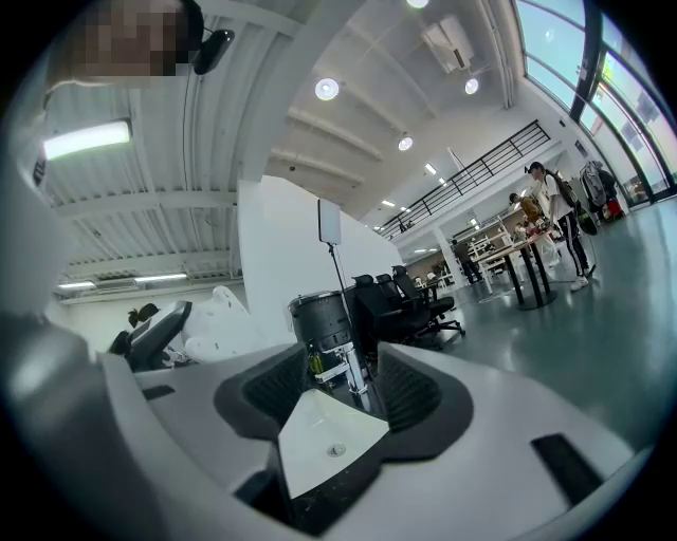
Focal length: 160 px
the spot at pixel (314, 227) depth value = 10 feet.
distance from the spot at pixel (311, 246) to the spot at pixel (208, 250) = 9 feet.
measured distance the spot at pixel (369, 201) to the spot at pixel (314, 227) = 20 feet.
